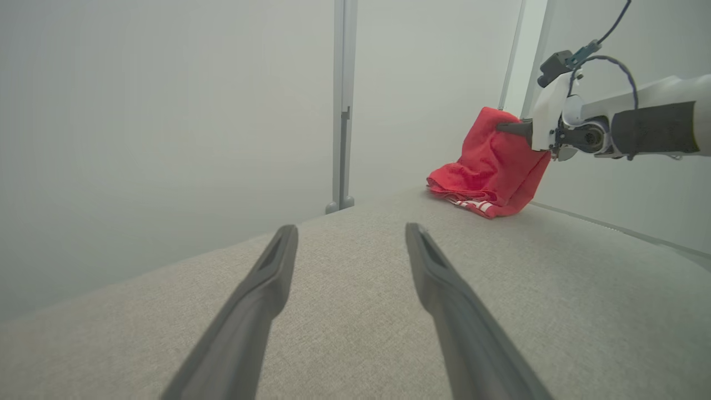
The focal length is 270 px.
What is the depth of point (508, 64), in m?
1.18
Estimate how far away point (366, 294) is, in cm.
24.0
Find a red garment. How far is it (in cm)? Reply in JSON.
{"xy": [489, 172], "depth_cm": 45.8}
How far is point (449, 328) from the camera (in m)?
0.07
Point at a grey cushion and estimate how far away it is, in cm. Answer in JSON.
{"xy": [555, 289], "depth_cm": 26.8}
